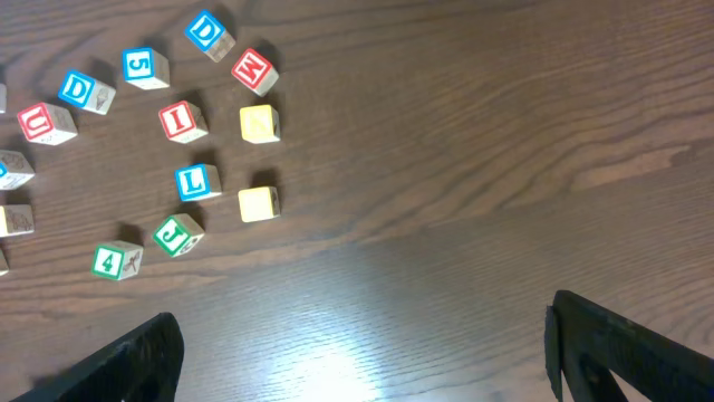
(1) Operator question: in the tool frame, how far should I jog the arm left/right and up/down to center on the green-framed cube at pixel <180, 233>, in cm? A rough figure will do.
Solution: 17 centimeters left; 11 centimeters down
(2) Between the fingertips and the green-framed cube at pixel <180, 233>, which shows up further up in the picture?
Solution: The green-framed cube at pixel <180, 233>
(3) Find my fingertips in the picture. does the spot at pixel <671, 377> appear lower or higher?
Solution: Lower
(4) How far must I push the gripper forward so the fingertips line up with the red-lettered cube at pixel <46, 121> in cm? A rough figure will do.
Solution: 28 centimeters
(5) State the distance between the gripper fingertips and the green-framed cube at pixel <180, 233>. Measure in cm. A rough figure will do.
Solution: 31 centimeters
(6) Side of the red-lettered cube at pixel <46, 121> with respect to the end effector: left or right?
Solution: Left
